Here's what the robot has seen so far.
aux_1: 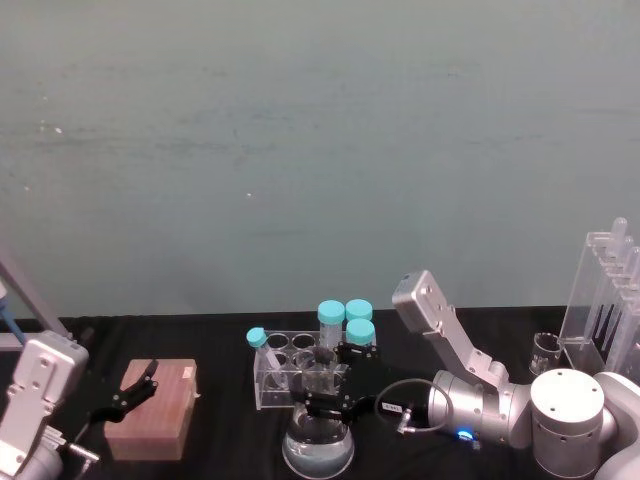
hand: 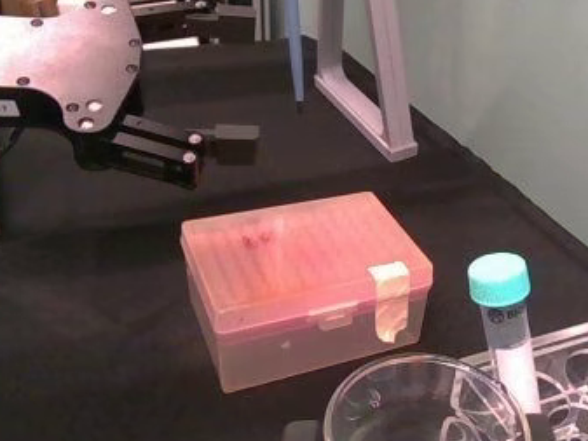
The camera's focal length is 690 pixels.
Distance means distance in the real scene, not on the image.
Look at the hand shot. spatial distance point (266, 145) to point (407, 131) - 116 mm
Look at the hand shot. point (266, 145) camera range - 571 mm
